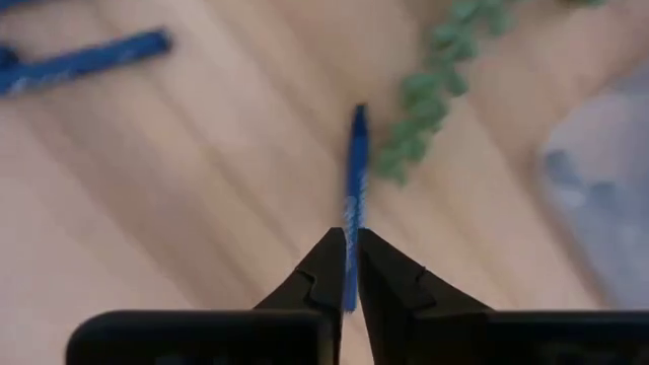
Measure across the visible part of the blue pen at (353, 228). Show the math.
True size ≈ 8.9 cm
Opposite edges: (349, 312), (361, 104)
Size in the image = sqrt((361 - 349)^2 + (312 - 104)^2) = 208 px
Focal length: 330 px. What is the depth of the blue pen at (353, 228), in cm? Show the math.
Distance from the camera = focal length * true size / size in the image = 330 * 8.9 / 208 = 14.1 cm
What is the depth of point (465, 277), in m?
0.15
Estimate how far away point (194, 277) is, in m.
0.14
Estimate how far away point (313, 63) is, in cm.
12.6
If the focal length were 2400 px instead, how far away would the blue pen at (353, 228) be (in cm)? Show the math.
Distance from the camera = focal length * true size / size in the image = 2400 * 8.9 / 208 = 102.7 cm
